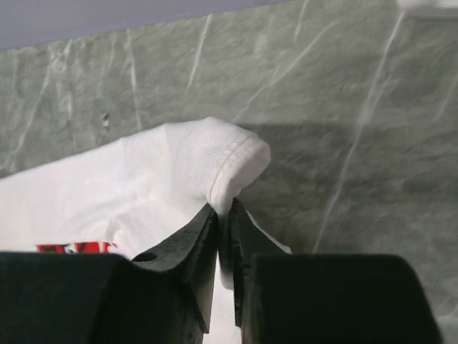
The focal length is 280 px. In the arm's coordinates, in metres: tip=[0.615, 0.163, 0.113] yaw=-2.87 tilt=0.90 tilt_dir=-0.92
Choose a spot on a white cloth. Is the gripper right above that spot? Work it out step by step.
White cloth: at (126, 193)
Spot straight below the gripper: (275, 187)
Offset right in the picture ≈ -0.143 m
Offset up in the picture ≈ -0.012 m
Picture right, in the arm's axes = (cos(yaw), sin(yaw)) = (cos(-2.87), sin(-2.87)) = (-0.963, -0.268)
Picture up, in the arm's axes = (-sin(yaw), cos(yaw)) = (0.268, -0.963)
Move = offset right · picture right + offset up · picture up = -0.143 · (-0.963, -0.268) + (-0.012) · (0.268, -0.963) = (0.134, 0.050) m
New position = tip + move = (0.615, 0.163) + (0.134, 0.050) = (0.749, 0.213) m
Length of the move = √(0.134² + 0.050²) = 0.143 m
Lined up (within 0.02 m)? 0.143 ≥ 0.02, so no
